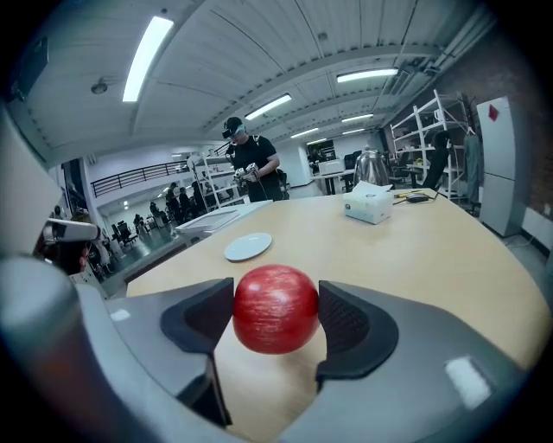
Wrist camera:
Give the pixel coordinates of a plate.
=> (248, 247)
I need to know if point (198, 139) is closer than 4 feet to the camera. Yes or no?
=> No.
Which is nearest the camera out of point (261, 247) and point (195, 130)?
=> point (261, 247)
